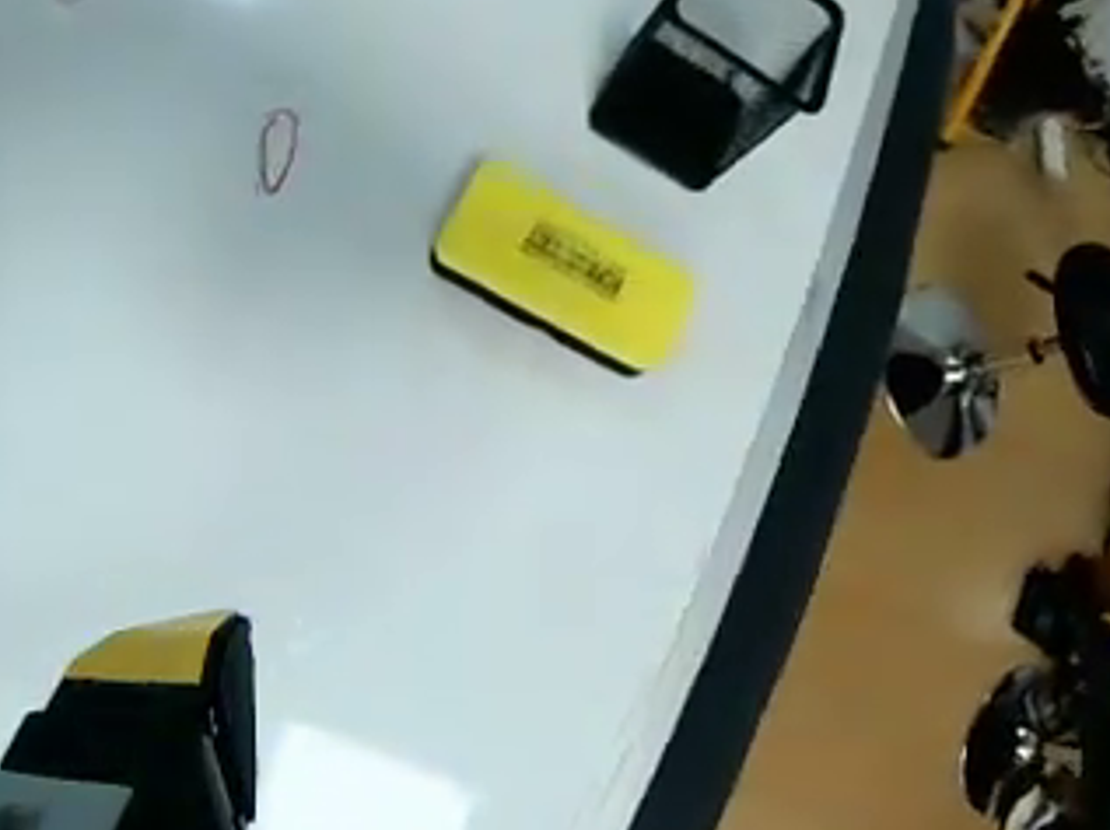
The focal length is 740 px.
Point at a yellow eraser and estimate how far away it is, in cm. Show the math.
Pixel: (516, 239)
Opposite edges: (456, 208), (682, 335)
Size in the image = sqrt((682 - 456)^2 + (335 - 208)^2) = 259 px
Physical size: about 11.0 cm
Distance from the camera = focal length * physical size / size in the image = 740 * 11.0 / 259 = 31.4 cm
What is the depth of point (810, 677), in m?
1.216
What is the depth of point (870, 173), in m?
0.443
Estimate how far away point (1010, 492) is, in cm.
157.0
